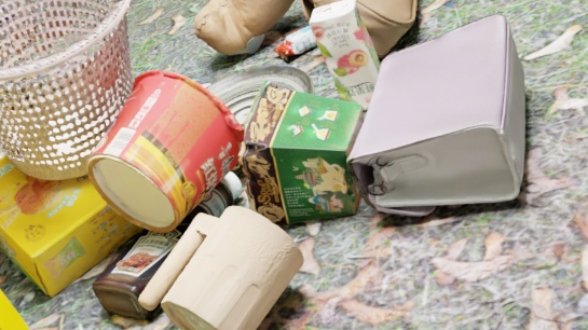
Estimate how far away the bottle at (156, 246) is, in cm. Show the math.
Edges: (239, 177), (106, 311)
Real size ≈ 19.0 cm
Size in pixels = √((239 − 106)² + (311 − 177)²) = 189 px
Focal length ≈ 990 px
Distance = focal length × real size / size in pixels = 990 × 19.0 / 189 = 99.5 cm
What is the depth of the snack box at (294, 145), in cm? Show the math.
Edges: (282, 85), (282, 225)
Real size ≈ 13.8 cm
Size in pixels = 225 − 85 = 140 px
Distance = focal length × real size / size in pixels = 990 × 13.8 / 140 = 97.6 cm
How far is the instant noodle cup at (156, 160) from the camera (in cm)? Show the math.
Edges: (204, 87), (128, 220)
Real size ≈ 15.2 cm
Size in pixels = √((204 − 128)² + (220 − 87)²) = 153 px
Distance = focal length × real size / size in pixels = 990 × 15.2 / 153 = 98.4 cm
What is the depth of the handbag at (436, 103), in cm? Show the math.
Edges: (470, 22), (470, 205)
Real size ≈ 17.4 cm
Size in pixels = 205 − 22 = 183 px
Distance = focal length × real size / size in pixels = 990 × 17.4 / 183 = 94.1 cm
